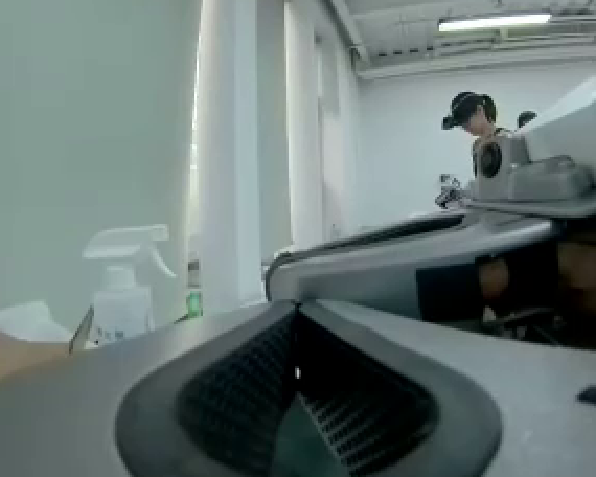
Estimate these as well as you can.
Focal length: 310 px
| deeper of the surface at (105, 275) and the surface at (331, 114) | surface at (331, 114) |
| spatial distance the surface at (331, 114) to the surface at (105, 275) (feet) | 9 |
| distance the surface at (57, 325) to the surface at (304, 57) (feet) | 7 |
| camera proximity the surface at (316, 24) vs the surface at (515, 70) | surface at (316, 24) |
